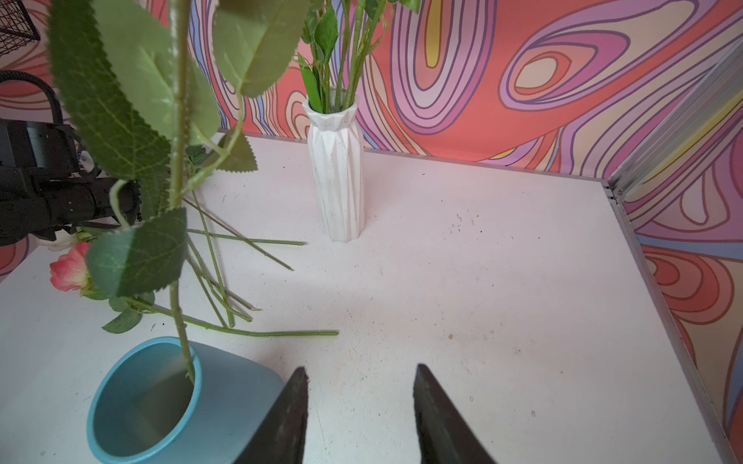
In the camera image, which side of the faceted white vase at (x=334, y=137) is the hand on: right or left?
Options: right | left
right
In terms of horizontal position, is the gripper to the right of the smooth matte blue vase at (x=158, y=419)?
Options: No | Yes
Yes
To get to the faceted white vase at (x=334, y=137), which way along the depth axis does the smooth matte blue vase at (x=158, y=419) move, closer to the camera or farther from it?
Options: closer | farther
farther
Is the faceted white vase at (x=334, y=137) down or up from the smooth matte blue vase at (x=158, y=419) as it appears in the image?
Options: up | down
up
